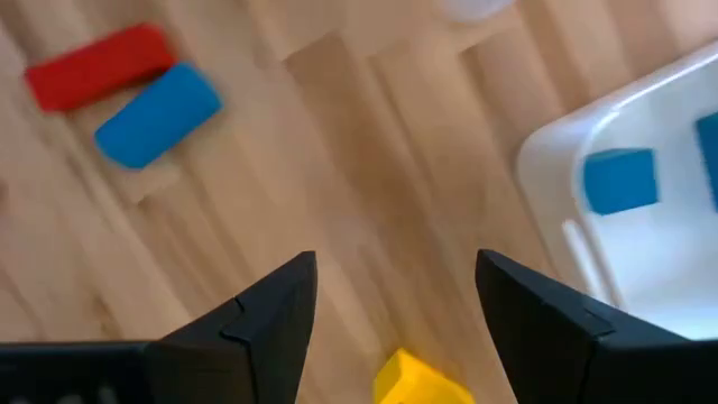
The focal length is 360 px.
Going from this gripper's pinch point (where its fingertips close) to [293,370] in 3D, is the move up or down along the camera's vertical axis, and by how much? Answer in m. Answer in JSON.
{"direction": "down", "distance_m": 0.020}

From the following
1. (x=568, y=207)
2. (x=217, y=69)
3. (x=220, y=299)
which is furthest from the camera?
(x=220, y=299)

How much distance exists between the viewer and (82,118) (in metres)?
0.22

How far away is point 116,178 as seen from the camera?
222 mm

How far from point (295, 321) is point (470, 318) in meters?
0.18

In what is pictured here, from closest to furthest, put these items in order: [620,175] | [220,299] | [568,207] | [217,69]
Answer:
[568,207] < [620,175] < [217,69] < [220,299]

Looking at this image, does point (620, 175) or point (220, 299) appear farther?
point (220, 299)

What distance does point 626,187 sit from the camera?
19.2cm

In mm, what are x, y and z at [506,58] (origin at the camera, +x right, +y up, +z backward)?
(83, 84, -209)

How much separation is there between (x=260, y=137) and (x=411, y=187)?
9.6 cm

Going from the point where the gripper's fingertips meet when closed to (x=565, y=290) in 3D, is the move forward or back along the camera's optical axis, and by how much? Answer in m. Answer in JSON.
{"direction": "back", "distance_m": 0.032}

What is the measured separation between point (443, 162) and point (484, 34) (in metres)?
0.08

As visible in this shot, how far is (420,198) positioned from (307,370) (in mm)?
137

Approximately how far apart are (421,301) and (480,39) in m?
0.16

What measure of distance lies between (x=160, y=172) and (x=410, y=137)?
0.15m

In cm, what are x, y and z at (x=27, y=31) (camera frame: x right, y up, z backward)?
(-19.5, 9.9, -20.8)

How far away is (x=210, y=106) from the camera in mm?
194

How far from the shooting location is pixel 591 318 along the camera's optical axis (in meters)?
0.07

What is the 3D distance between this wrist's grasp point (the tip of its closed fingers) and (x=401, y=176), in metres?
0.12

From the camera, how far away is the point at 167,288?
0.765ft

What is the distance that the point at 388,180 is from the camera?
0.726 ft

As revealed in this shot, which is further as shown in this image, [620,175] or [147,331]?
[147,331]

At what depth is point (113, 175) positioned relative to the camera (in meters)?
0.22

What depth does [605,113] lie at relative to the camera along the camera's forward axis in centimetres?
14.9

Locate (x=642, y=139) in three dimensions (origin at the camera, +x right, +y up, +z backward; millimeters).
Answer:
(165, 38, -213)

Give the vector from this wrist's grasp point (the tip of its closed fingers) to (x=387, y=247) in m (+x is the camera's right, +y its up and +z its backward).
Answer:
(0.004, -0.009, -0.119)

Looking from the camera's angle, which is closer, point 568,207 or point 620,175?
point 568,207
